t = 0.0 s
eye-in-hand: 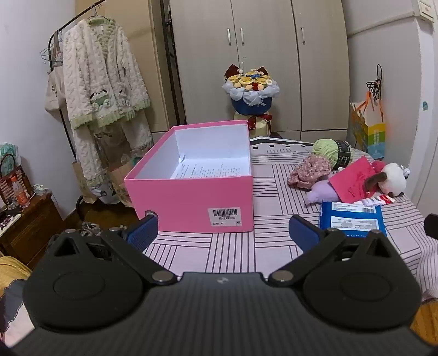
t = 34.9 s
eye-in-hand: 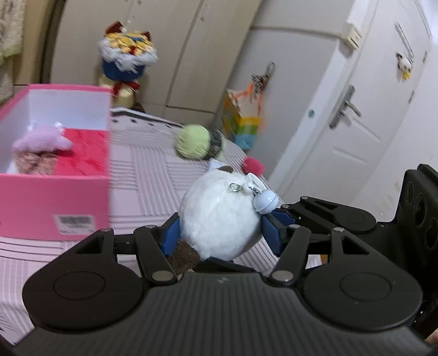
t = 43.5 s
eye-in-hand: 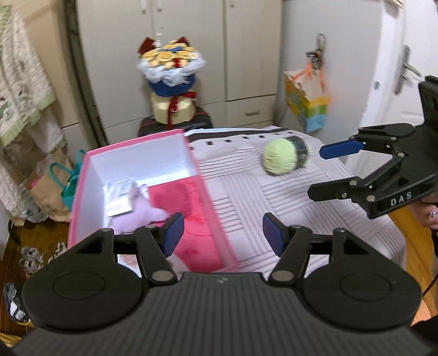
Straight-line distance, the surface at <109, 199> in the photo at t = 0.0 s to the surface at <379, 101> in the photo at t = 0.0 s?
about 1736 mm
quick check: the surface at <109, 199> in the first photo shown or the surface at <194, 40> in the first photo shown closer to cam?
the surface at <194, 40> in the first photo shown
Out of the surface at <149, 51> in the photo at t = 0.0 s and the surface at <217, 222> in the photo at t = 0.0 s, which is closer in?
the surface at <217, 222> in the photo at t = 0.0 s
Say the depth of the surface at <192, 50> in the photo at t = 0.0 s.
about 1027 mm
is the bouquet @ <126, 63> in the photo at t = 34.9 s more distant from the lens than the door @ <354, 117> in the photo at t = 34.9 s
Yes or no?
no
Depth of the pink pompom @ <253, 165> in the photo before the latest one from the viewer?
about 515 mm
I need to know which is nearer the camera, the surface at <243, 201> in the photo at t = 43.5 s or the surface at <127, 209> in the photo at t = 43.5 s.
the surface at <127, 209> in the photo at t = 43.5 s
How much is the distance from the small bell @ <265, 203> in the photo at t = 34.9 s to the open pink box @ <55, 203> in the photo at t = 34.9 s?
about 203 mm
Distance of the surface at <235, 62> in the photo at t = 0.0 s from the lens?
about 1047 mm
